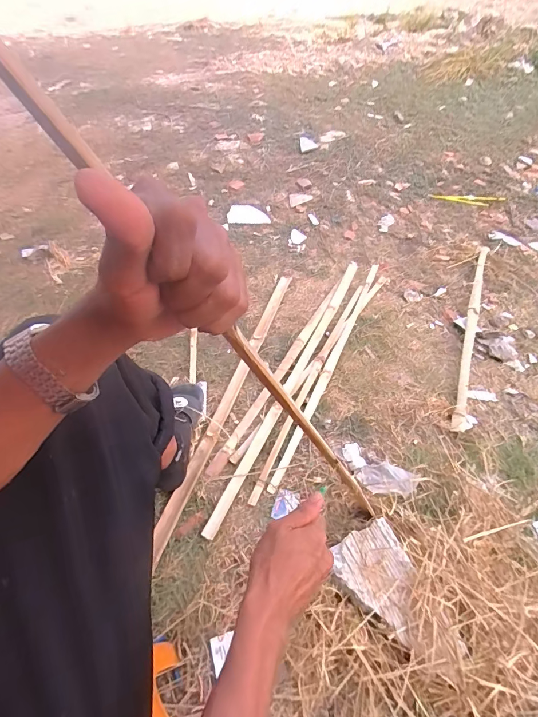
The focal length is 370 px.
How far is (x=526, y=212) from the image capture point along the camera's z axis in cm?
143.9

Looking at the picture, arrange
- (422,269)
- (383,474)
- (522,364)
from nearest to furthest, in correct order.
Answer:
(383,474) < (522,364) < (422,269)

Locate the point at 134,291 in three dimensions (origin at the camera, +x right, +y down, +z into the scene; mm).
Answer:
(-65, -32, 178)

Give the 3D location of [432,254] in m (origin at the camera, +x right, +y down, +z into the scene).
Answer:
(0.567, -0.359, 1.283)

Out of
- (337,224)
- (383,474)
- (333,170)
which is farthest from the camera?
(333,170)

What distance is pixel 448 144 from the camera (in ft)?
5.941

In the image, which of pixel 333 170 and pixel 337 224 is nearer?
pixel 337 224

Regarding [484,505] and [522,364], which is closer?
[484,505]

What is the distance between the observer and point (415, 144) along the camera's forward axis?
1807mm

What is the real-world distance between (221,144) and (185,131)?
1.183ft

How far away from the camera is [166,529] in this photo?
2.238ft

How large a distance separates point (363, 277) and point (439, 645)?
95.0 cm

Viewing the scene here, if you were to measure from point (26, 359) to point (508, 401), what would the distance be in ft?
3.253

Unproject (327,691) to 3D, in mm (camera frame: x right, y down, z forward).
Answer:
(82, 469, 522)

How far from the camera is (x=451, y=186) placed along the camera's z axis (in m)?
1.582

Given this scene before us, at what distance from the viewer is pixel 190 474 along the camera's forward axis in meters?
0.750

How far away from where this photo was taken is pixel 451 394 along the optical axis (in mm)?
889

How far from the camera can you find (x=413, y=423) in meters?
0.845

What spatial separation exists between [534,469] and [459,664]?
0.434 meters

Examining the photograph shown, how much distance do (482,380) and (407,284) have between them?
39.5cm

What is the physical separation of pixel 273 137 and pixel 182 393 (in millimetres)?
1508

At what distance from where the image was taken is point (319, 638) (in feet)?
1.790

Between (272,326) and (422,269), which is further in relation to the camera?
(422,269)
